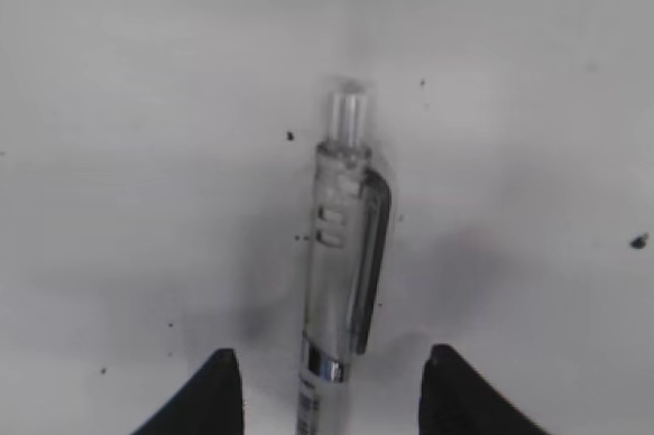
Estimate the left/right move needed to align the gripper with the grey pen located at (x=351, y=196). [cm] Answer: With respect to the gripper tips, the lateral displacement of the grey pen located at (x=351, y=196) is 0.5 cm right.
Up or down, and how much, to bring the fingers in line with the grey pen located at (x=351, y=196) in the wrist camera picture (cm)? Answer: In the gripper frame, the vertical correction needed to align with the grey pen located at (x=351, y=196) is 3.9 cm up.
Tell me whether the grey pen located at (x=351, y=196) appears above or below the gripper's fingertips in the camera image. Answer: The grey pen located at (x=351, y=196) appears above the gripper's fingertips in the camera image.
